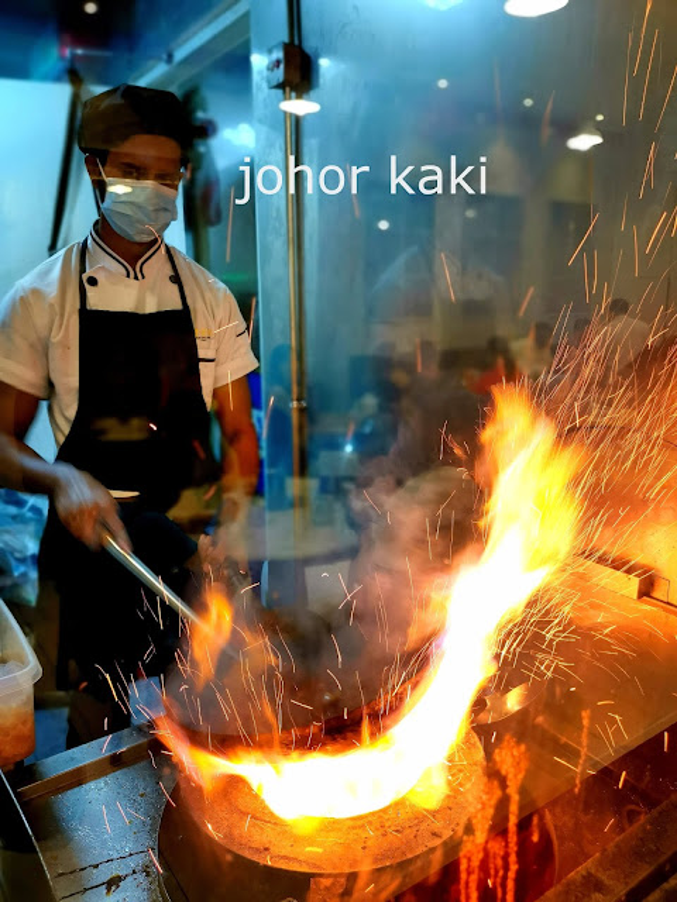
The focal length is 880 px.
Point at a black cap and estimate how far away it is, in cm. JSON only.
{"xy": [131, 117], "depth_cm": 152.1}
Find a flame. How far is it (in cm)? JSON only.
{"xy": [460, 651], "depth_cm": 122.1}
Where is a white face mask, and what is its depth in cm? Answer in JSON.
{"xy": [138, 207], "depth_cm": 162.5}
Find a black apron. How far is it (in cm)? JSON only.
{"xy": [130, 457], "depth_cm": 174.6}
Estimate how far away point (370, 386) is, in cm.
232.6
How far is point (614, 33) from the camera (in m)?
1.534
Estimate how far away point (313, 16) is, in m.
2.274
